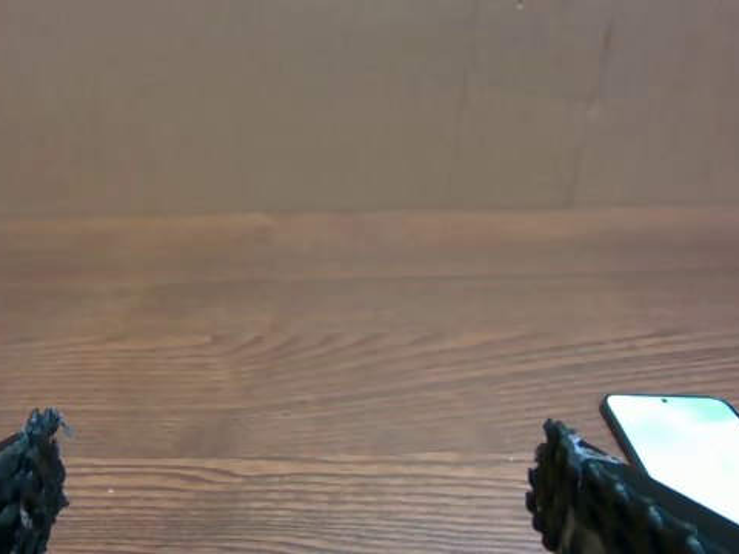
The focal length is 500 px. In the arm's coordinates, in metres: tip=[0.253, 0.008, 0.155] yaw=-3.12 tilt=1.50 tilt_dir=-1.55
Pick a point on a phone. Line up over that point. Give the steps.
Phone: at (688, 439)
Where the gripper would land: below the picture
Error right in the picture ≈ 0.225 m
Error up in the picture ≈ 0.140 m
Picture right, in the arm's axes = (cos(yaw), sin(yaw)) = (cos(-3.12), sin(-3.12)) = (-1.000, -0.022)
Picture up, in the arm's axes = (-sin(yaw), cos(yaw)) = (0.022, -1.000)
Move = error right * picture right + error up * picture up = 0.225 * (-1.000, -0.022) + 0.140 * (0.022, -1.000) = (-0.222, -0.145) m
Goal = tip + move = (0.253, 0.008) + (-0.222, -0.145) = (0.031, -0.137) m
Length of the move = sqrt((-0.222)^2 + (-0.145)^2) = 0.265 m
Lined up already (within 0.02 m)? 0.265 >= 0.02, so no
